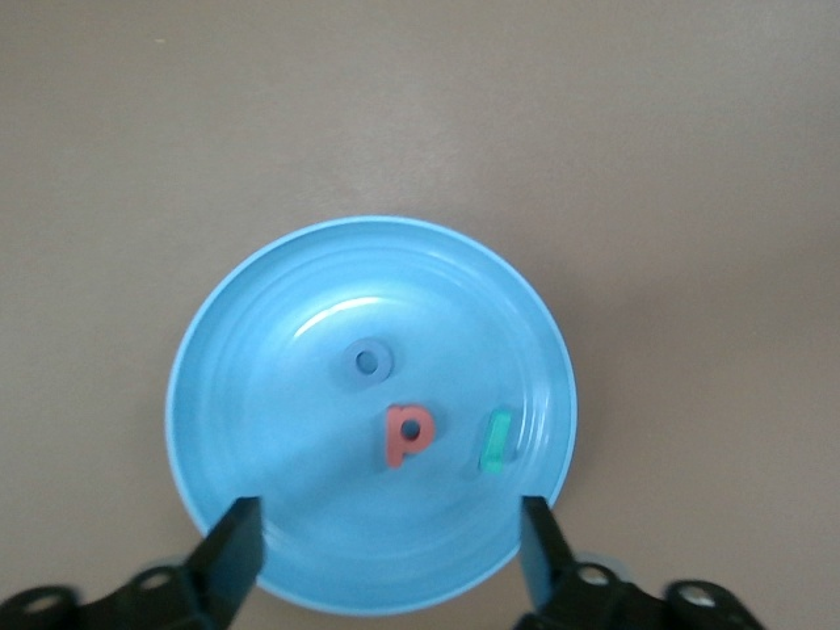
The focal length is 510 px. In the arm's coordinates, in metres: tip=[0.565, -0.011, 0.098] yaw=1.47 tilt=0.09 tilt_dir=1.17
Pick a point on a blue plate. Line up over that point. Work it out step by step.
Blue plate: at (372, 379)
Spot straight below the gripper: (387, 420)
Gap right in the image ≈ -0.007 m
Gap up in the image ≈ 0.020 m
Image right, in the arm's axes = (cos(yaw), sin(yaw)) = (cos(1.47), sin(1.47)) = (0.101, 0.995)
Image up, in the arm's axes = (-sin(yaw), cos(yaw)) = (-0.995, 0.101)
Move = gap right · image right + gap up · image up = -0.007 · (0.101, 0.995) + 0.020 · (-0.995, 0.101) = (-0.021, -0.005) m
New position = tip + move = (0.565, -0.011) + (-0.021, -0.005) = (0.544, -0.016) m
Length of the move = √((-0.021)² + (-0.005)²) = 0.022 m
Lined up already (within 0.02 m)? 0.022 ≥ 0.02, so no
